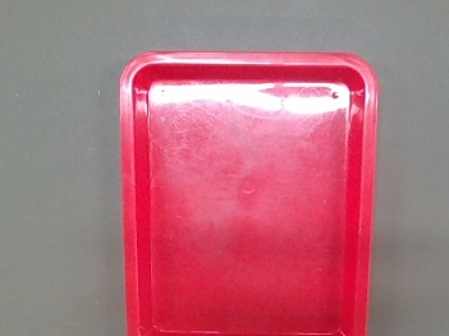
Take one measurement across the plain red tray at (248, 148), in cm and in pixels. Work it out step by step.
Physical span ≈ 26.3 cm
Edge pixels: (124, 207), (371, 207)
Span in pixels = 371 − 124 = 247 px
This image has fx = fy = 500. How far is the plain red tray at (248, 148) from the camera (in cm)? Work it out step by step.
Distance = focal length × physical span / span in pixels = 500 × 26.3 / 247 = 53.2 cm
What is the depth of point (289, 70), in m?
0.513
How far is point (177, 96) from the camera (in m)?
0.536
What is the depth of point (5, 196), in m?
0.558
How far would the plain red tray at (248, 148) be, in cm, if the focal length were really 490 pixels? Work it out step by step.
Distance = focal length × physical span / span in pixels = 490 × 26.3 / 247 = 52.2 cm
